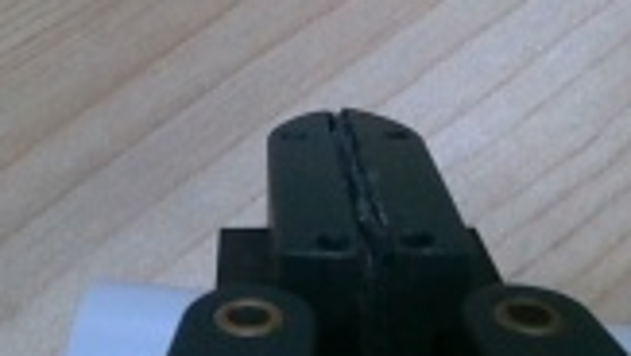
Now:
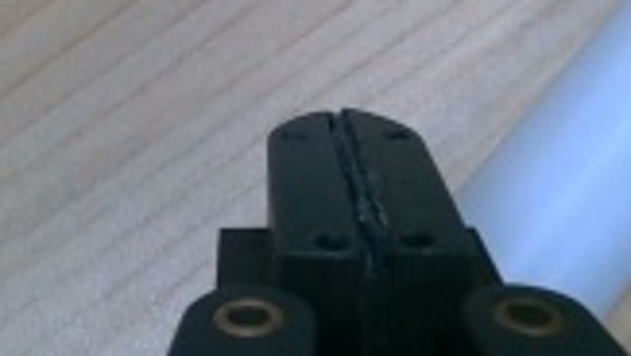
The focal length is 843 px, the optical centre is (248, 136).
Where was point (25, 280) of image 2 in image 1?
out of view
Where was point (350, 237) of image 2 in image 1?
on the gripper
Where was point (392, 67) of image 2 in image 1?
out of view
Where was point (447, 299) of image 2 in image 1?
on the gripper
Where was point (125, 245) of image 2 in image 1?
out of view
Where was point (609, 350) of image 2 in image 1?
on the gripper
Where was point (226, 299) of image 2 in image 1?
on the gripper
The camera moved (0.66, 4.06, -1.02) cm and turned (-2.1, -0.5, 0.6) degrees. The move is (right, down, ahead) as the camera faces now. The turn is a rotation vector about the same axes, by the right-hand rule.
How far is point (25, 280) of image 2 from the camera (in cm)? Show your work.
Match in image 1: out of view, so can't triangulate
Depth ≈ 13.1 cm
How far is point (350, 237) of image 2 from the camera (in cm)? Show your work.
Match in image 1: it moves with the camera, so can't triangulate
Depth ≈ 8.0 cm
